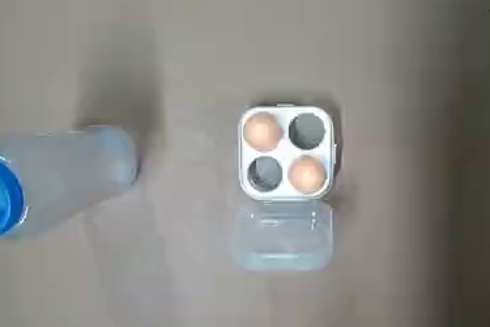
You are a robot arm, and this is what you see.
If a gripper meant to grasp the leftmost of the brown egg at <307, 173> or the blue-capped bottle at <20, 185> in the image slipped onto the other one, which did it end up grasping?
the brown egg
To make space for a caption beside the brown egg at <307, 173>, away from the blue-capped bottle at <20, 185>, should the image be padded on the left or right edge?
right
